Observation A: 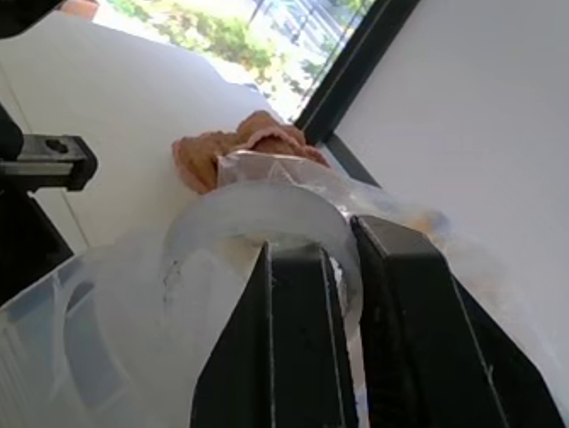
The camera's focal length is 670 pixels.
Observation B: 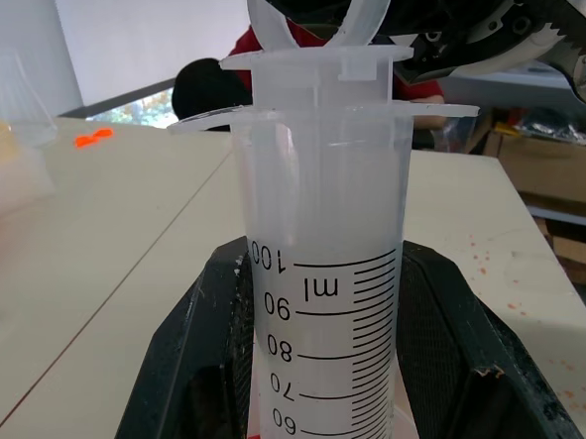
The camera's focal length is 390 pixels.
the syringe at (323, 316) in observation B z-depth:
3 inches
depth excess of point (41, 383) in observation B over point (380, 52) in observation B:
7 inches
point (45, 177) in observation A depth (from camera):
7 inches
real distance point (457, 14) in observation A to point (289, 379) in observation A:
32 inches
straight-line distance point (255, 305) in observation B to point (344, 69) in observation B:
2 inches
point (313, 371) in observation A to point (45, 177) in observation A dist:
5 inches
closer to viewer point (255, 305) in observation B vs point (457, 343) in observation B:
point (457, 343) in observation B
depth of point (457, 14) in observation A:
32 inches
